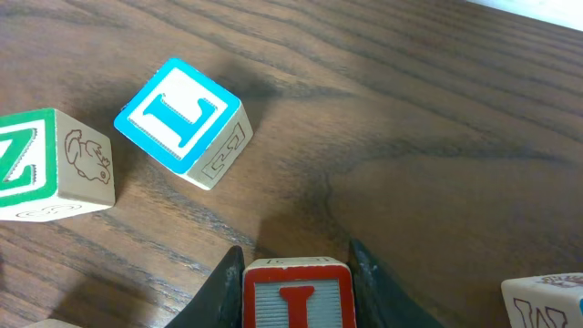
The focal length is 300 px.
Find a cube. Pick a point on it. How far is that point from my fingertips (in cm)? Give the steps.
Where the fingertips would meet: pixel (287, 271), depth ~ 9.5 cm
Cube: pixel (298, 296), depth ~ 7.7 cm
Ahead = object depth - fingertip depth = 7.7 - 9.5 = -1.8 cm
Right of the fingertips ~ 0.3 cm
Down from the fingertips ~ 0.0 cm
Straight-line distance = sqrt(ahead**2 + right**2 + down**2) = sqrt((-1.8)**2 + 0.3**2 + 0.0**2) = 1.8 cm
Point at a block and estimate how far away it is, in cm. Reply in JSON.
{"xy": [56, 151], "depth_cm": 9.0}
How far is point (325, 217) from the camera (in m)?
0.114
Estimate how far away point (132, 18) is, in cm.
13.8
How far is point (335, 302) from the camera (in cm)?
7.8
